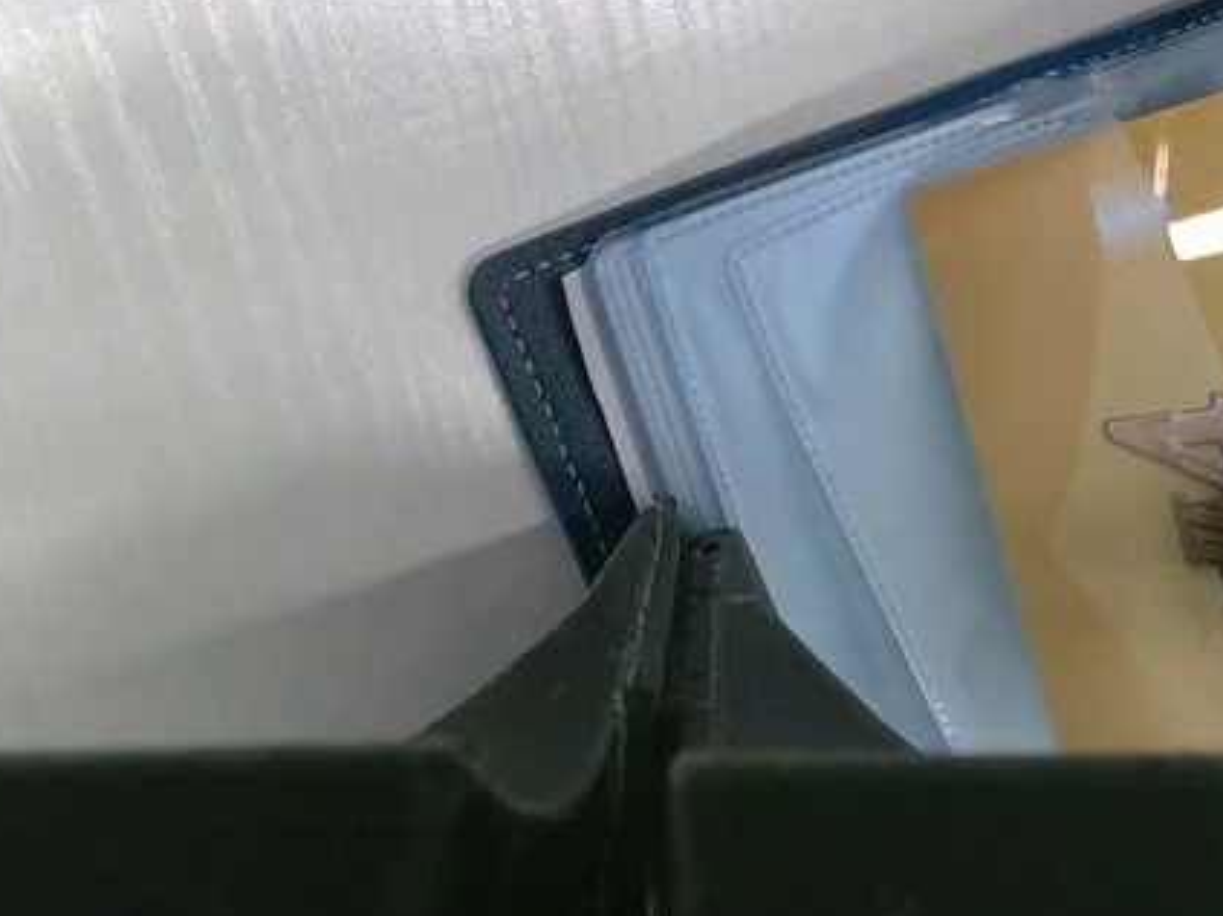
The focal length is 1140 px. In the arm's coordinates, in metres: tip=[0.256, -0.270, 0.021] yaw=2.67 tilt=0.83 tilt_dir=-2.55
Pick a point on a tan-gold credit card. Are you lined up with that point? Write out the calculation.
Tan-gold credit card: at (1178, 429)
Where the gripper would land if it went straight down: (675, 538)
Error right in the image ≈ 0.049 m
Error up in the image ≈ 0.018 m
Image right, in the arm's axes = (cos(yaw), sin(yaw)) = (cos(2.67), sin(2.67)) = (-0.891, 0.454)
Image up, in the arm's axes = (-sin(yaw), cos(yaw)) = (-0.454, -0.891)
Move = error right * image right + error up * image up = 0.049 * (-0.891, 0.454) + 0.018 * (-0.454, -0.891) = (-0.052, 0.006) m
New position = tip + move = (0.256, -0.270) + (-0.052, 0.006) = (0.204, -0.264) m
Distance to move = sqrt((-0.052)^2 + 0.006^2) = 0.052 m
Lined up (within 0.02 m)? 0.052 >= 0.02, so no
